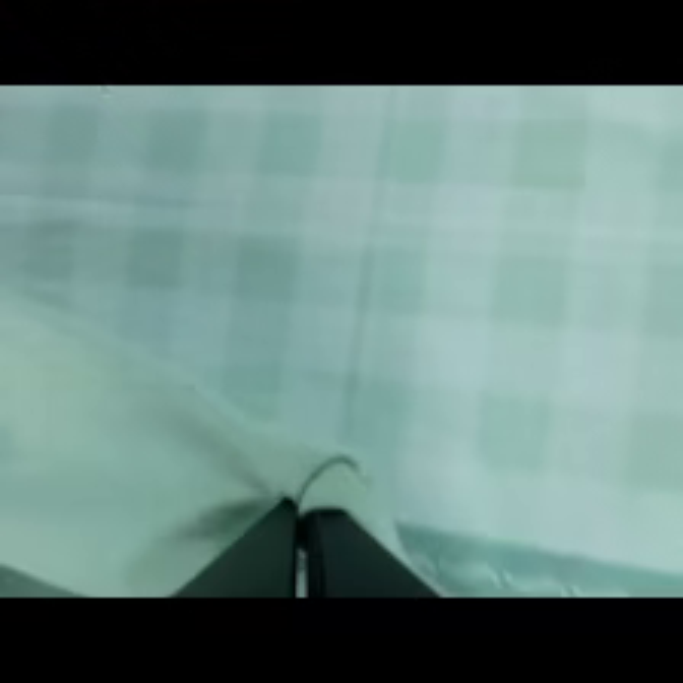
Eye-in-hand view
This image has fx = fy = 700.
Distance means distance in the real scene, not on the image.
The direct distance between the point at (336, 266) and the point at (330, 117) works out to 10 centimeters.
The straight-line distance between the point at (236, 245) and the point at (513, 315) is 18 centimeters.
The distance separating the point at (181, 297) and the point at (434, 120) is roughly 19 centimeters.
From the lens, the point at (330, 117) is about 45 centimeters away.
